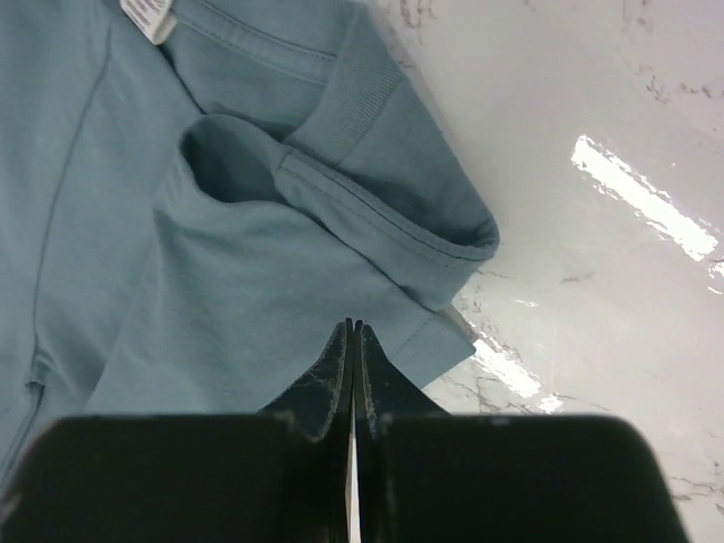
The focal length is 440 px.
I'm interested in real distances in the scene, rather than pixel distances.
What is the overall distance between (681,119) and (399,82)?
89mm

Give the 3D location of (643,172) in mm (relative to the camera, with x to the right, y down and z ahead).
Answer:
(92, -33, 142)

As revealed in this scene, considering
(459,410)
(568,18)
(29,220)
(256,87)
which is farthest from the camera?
(29,220)

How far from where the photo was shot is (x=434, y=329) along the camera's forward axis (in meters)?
0.179

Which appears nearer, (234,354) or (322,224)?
(322,224)

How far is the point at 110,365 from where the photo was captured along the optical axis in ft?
0.741

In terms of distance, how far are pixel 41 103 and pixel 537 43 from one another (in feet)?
0.722

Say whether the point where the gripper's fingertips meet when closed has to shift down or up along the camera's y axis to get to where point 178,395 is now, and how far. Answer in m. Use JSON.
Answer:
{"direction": "down", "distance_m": 0.038}

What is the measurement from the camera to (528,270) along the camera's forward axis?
0.541ft

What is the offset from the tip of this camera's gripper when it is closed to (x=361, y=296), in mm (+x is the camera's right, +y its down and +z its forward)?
(3, -11, 32)

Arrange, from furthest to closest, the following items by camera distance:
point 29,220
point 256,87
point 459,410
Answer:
point 29,220 → point 459,410 → point 256,87

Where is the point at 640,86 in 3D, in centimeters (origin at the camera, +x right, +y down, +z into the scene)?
(8.7, -5.8, 13.5)

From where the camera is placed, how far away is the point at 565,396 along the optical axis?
17.7 centimetres

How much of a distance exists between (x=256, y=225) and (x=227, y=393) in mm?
81

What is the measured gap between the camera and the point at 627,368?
0.165 metres

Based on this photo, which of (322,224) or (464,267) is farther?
(322,224)

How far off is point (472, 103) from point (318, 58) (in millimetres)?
58

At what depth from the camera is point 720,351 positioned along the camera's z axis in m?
0.153

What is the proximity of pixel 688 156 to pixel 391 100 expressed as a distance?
0.315 feet

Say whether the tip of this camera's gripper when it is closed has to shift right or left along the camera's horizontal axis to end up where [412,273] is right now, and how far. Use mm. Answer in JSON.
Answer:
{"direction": "right", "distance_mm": 22}

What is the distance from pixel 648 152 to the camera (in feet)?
0.459

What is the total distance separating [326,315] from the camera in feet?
0.613

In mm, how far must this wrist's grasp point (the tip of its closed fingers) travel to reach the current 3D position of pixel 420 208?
53

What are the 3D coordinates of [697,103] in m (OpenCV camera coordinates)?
(0.102, -0.051, 0.132)

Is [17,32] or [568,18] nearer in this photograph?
[568,18]

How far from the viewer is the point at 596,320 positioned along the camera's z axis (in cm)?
16.3

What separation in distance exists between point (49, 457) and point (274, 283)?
0.526 feet
